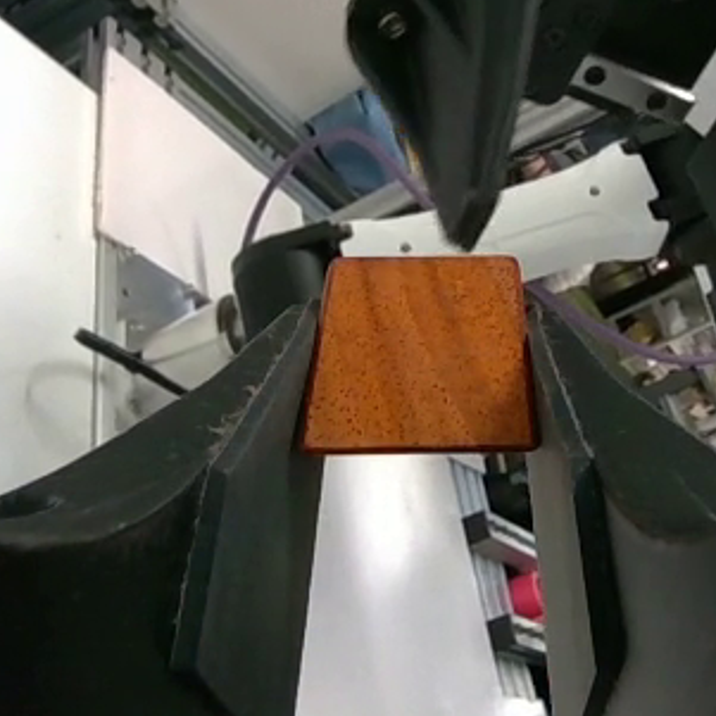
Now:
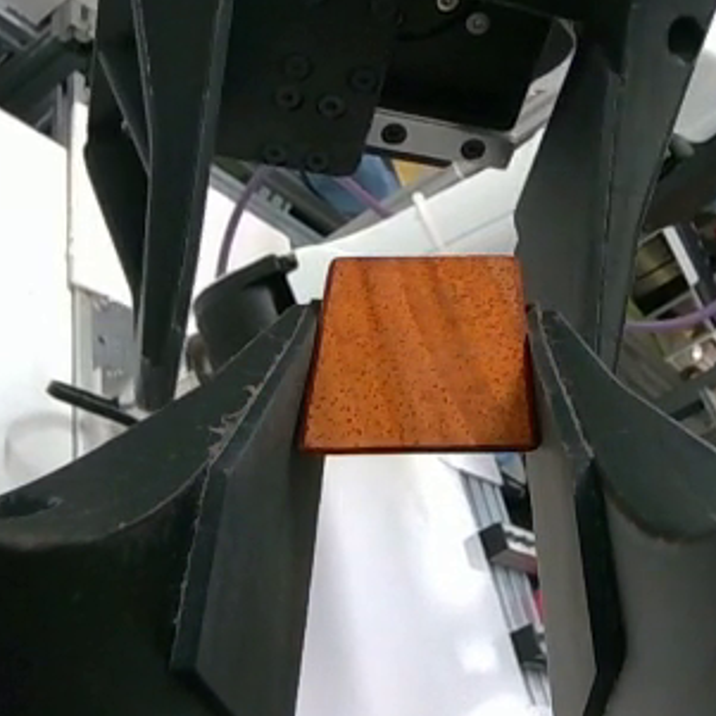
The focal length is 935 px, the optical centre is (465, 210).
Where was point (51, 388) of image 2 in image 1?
[77, 334]
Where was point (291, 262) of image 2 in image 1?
[344, 231]
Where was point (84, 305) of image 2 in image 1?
[109, 255]
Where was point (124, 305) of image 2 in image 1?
[150, 258]
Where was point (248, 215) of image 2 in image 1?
[263, 179]
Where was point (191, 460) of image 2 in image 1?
on the gripper
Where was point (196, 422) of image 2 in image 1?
on the gripper
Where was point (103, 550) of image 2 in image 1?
on the gripper
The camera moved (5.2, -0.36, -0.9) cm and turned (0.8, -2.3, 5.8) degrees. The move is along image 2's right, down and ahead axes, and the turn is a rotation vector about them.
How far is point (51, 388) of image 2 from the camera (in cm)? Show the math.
Match in image 1: (77, 334)
Lens distortion: small
With the camera's turn undone = (77, 334) rotated by (-0.8, 2.3, -5.8) degrees = (134, 382)
Disparity in x = 134 − 51 = 83 px
Pixels from centre = 134 − 465 = -331 px
Depth = (focal length × move right − pixels from centre × move ahead) / disparity = (935 × 5.2 − (-331) × (-0.9)) / 83 = (4862 − 297.9) / 83 = 4564.1 / 83 = 55.0 cm
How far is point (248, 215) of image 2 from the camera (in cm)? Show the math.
Match in image 1: (263, 179)
Lens distortion: small
With the camera's turn undone = (263, 179) rotated by (-0.8, 2.3, -5.8) degrees = (301, 211)
Disparity in x = 301 − 248 = 53 px
Pixels from centre = 301 − 465 = -164 px
Depth = (focal length × move right − pixels from centre × move ahead) / disparity = (935 × 5.2 − (-164) × (-0.9)) / 53 = (4862 − 147.6) / 53 = 4714.4 / 53 = 89.0 cm
